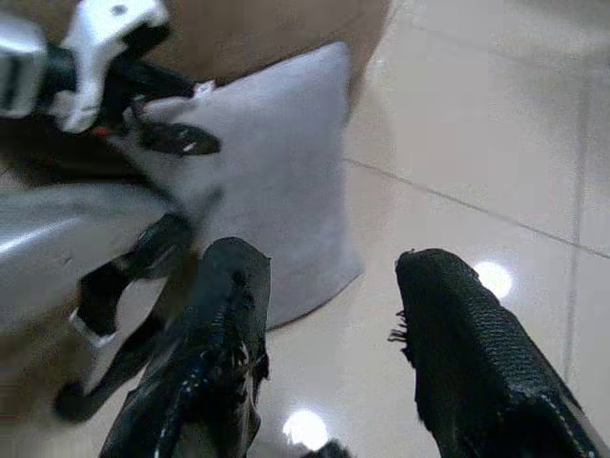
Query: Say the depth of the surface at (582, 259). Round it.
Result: 29 in
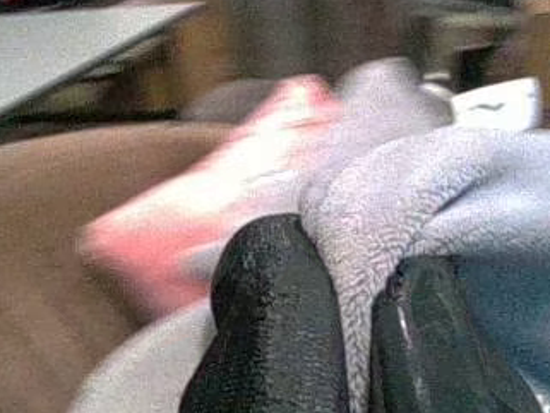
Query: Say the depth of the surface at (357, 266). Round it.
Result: 3 in
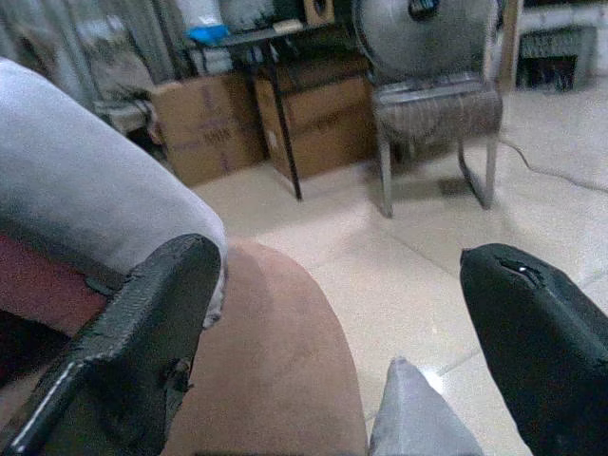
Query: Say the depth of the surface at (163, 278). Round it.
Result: 3 in
